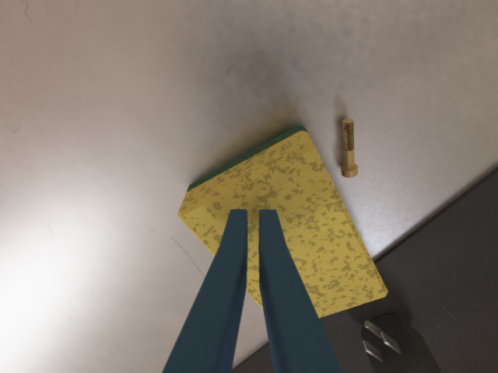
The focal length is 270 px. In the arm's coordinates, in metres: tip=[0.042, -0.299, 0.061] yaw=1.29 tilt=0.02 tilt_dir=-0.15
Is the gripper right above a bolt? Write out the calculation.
Bolt: at (348, 150)
Spot straight below the gripper: (253, 220)
Error right in the picture ≈ 0.043 m
Error up in the picture ≈ 0.025 m
Picture right, in the arm's axes = (cos(yaw), sin(yaw)) = (cos(1.29), sin(1.29)) = (0.277, 0.961)
Picture up, in the arm's axes = (-sin(yaw), cos(yaw)) = (-0.961, 0.277)
Move = error right × picture right + error up × picture up = 0.043 × (0.277, 0.961) + 0.025 × (-0.961, 0.277) = (-0.012, 0.048) m
Goal = tip + move = (0.042, -0.299) + (-0.012, 0.048) = (0.030, -0.251) m
Length of the move = √((-0.012)² + 0.048²) = 0.049 m
Lined up (within 0.02 m)? 0.049 ≥ 0.02, so no
